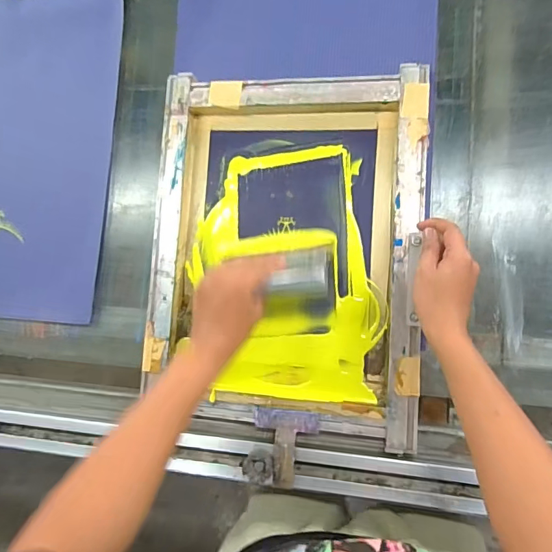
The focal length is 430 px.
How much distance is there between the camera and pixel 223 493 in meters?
1.391

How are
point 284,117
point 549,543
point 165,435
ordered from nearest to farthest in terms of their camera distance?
point 549,543
point 165,435
point 284,117

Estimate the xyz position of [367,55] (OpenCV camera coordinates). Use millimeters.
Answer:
(137, -332, 644)

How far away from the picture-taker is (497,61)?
0.606 m

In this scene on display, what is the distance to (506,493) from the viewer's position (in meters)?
0.367

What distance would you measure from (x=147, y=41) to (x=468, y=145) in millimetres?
523

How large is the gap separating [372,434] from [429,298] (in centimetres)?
20.1

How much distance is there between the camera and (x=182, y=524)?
4.692 feet

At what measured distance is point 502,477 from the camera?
0.373 meters

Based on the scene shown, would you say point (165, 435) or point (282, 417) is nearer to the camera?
point (165, 435)

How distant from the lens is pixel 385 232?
23.21 inches

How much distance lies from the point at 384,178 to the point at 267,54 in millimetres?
284

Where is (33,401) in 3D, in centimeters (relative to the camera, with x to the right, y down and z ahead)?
(-37.6, 19.4, 68.3)

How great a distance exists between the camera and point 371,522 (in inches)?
23.74

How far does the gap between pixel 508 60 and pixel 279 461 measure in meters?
0.632

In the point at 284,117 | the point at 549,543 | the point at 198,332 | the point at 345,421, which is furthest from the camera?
the point at 284,117

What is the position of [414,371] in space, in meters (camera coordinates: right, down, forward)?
(0.175, 0.121, 0.549)

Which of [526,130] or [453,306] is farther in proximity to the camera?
[526,130]

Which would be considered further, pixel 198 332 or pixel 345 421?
pixel 345 421

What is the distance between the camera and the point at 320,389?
590 mm

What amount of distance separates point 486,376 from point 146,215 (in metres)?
0.510

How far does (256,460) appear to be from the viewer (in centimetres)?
55.9

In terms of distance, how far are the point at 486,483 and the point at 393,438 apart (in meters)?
0.165
